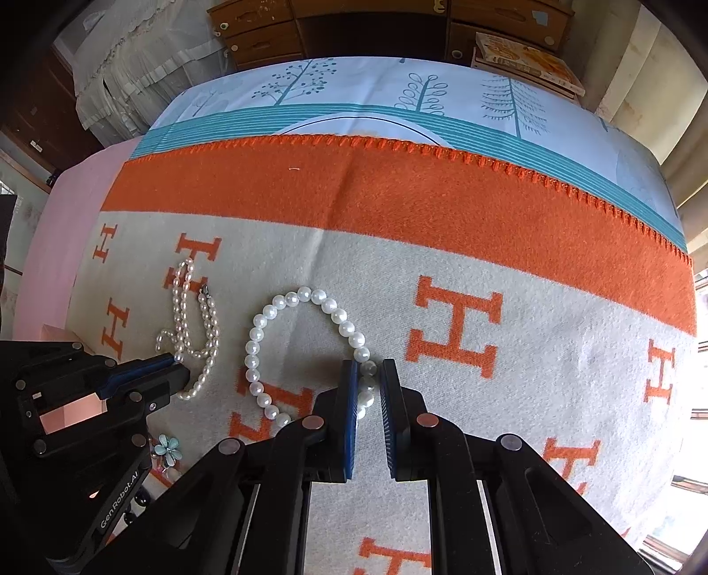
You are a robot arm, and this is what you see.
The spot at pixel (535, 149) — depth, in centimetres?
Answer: 15.0 cm
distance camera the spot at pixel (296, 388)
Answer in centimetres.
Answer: 13.2 cm
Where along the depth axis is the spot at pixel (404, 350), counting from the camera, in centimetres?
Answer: 13.0 cm
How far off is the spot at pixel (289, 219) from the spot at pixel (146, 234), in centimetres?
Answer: 14.8 cm
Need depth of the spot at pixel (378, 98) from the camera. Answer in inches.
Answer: 6.9 in
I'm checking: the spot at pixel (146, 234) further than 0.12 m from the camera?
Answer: yes
